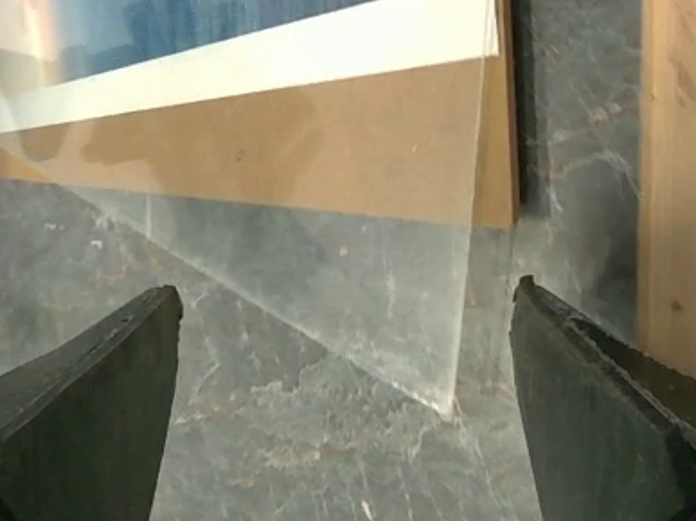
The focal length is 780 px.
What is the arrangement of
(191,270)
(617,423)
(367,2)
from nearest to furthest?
1. (617,423)
2. (367,2)
3. (191,270)

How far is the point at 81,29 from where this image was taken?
30.8 cm

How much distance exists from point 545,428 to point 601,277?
0.038m

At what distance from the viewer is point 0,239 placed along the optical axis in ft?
1.559

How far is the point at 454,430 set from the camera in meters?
0.189

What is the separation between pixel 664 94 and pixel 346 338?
0.408 feet

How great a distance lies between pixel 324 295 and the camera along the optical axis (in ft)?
0.724

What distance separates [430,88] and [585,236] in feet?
0.154

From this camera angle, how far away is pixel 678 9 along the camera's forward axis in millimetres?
106

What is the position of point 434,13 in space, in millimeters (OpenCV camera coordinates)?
(18, -53, 163)

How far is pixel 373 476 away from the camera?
8.61 inches

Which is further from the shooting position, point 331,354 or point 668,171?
point 331,354

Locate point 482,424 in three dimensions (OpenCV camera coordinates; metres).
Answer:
(0.031, 0.038, 0.181)

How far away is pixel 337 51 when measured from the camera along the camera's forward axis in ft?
0.622

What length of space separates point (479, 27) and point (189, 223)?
15.0 centimetres

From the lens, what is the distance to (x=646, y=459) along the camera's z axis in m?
0.082

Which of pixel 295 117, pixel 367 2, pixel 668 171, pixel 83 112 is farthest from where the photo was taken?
pixel 83 112

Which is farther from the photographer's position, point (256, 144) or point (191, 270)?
point (191, 270)

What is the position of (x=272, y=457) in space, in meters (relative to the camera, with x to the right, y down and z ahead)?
(-0.025, 0.065, 0.261)

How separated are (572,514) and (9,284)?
433mm

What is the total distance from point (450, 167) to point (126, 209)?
18.4 cm

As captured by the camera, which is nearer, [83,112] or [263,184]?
[263,184]

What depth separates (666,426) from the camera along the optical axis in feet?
0.265
